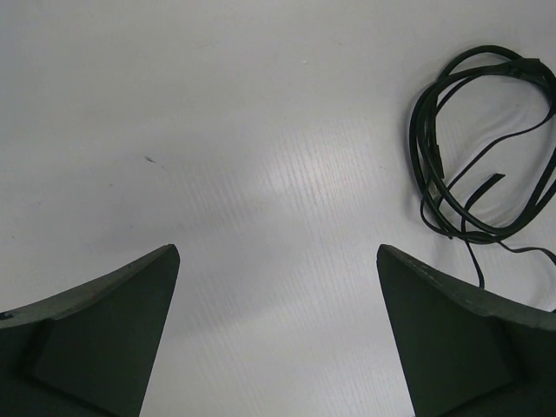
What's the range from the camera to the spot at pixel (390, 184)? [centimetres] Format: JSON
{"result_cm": 26.7}
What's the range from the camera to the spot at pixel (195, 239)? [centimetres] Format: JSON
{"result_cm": 25.4}
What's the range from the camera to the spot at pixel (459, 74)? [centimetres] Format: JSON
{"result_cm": 25.7}
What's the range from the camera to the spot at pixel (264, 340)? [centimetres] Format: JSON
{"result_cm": 26.8}
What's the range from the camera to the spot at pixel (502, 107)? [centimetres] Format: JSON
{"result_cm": 27.2}
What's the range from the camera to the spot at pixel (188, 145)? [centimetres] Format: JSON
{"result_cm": 24.7}
